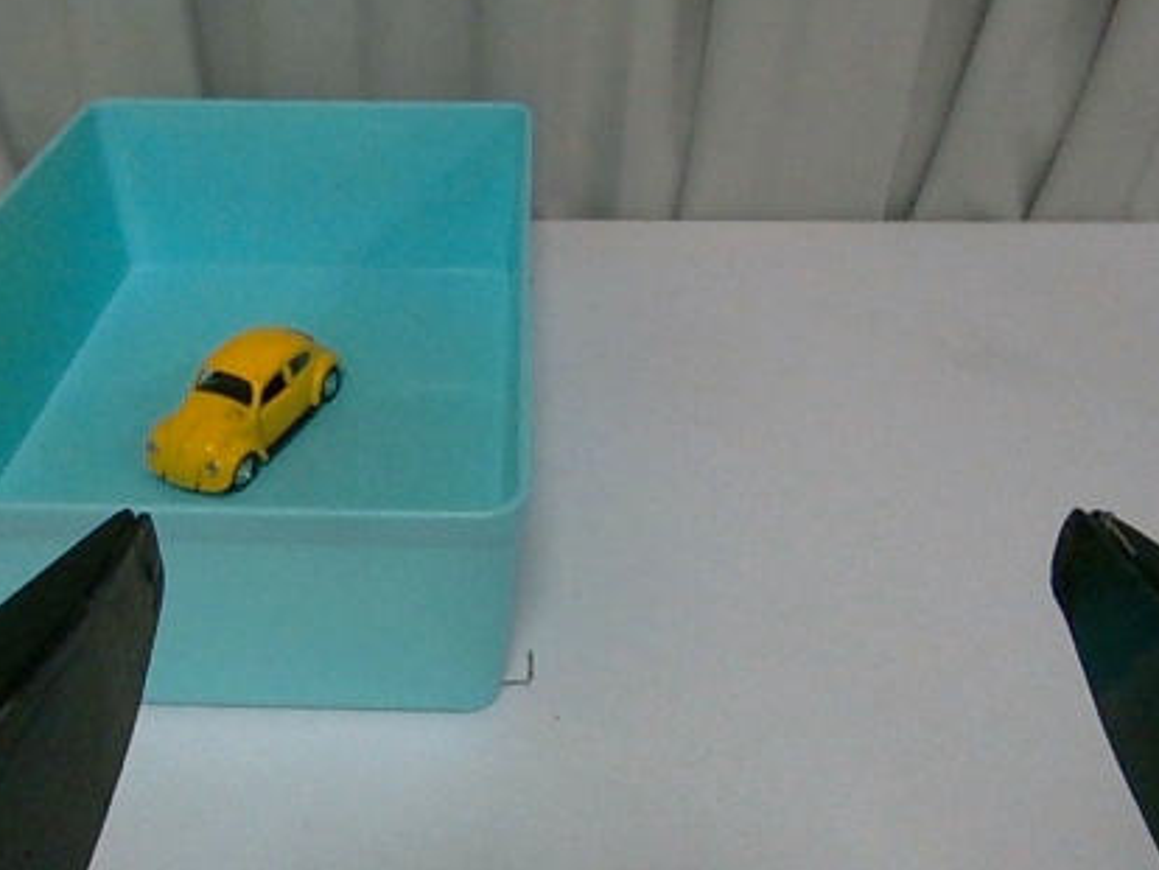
Does the toy have a width below 3in?
Answer:
Yes.
Identify the direction, left or right, in which the toy must move to be horizontally centred in the picture.
Answer:
Right.
where is the toy at (264, 381) relative to the teal box at (177, 225) in camera left/right, up/down, forward/back terms? Give it in inches. Roughly is fine.
Answer:
Right: 3in, down: 3in and back: 6in.
